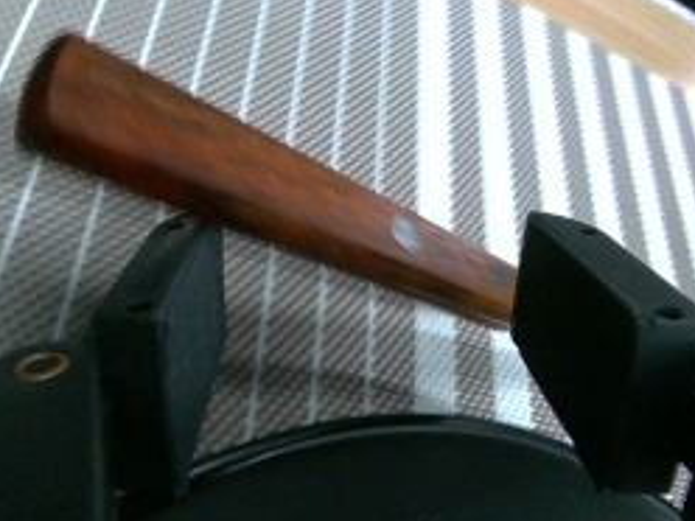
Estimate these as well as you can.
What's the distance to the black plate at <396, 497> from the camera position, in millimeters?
about 106 mm
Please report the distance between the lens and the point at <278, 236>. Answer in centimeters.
about 9.9 cm
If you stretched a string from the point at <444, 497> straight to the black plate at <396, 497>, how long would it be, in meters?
about 0.010 m
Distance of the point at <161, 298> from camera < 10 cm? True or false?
true
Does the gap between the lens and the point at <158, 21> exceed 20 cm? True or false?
false
